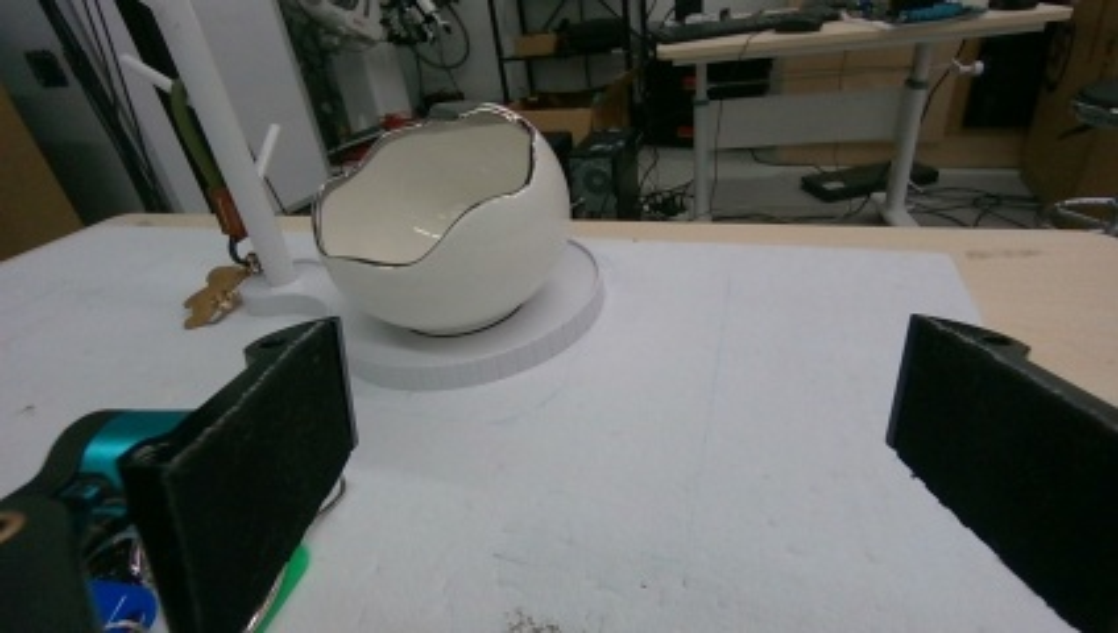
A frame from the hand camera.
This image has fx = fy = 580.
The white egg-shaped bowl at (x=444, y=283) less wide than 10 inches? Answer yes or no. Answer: yes
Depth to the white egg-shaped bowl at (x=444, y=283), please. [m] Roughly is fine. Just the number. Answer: 0.26
